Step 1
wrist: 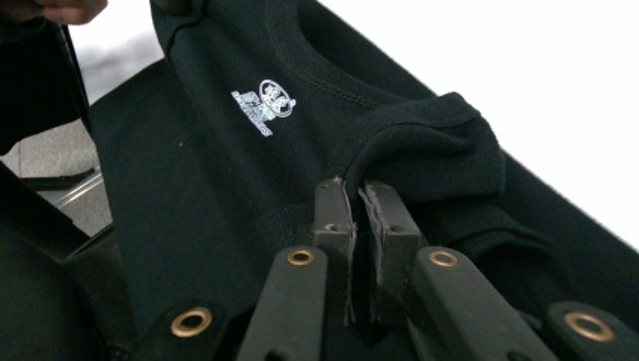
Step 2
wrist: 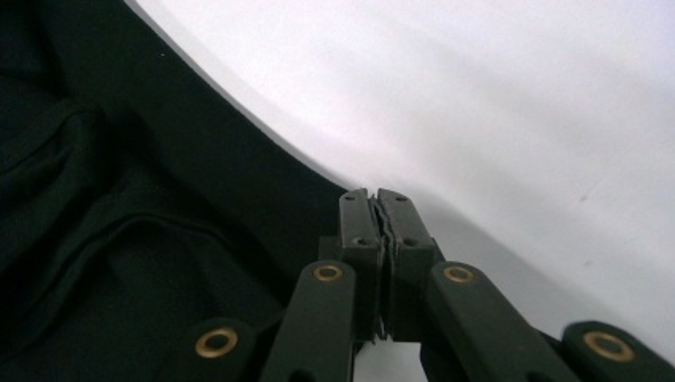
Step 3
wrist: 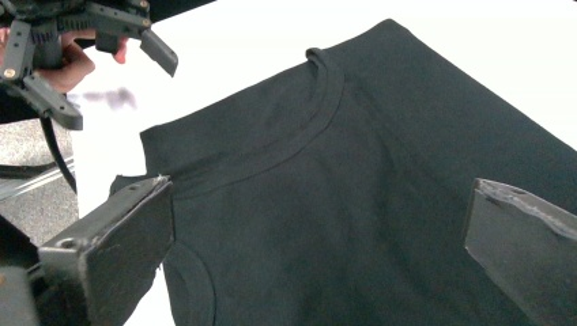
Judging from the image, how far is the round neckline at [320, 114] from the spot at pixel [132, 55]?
27.1 centimetres

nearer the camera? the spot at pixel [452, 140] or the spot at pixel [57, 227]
the spot at pixel [452, 140]

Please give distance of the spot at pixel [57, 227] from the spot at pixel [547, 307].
129.1 centimetres

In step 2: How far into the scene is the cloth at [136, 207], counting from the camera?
10.7 centimetres

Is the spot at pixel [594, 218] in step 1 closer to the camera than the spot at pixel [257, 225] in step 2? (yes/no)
no

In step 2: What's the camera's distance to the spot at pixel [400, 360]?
9.4 centimetres

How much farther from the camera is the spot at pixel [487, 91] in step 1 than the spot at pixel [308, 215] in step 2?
7.5 centimetres

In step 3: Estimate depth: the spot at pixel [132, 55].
38.1 centimetres

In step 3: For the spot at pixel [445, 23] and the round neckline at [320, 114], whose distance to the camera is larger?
the spot at pixel [445, 23]

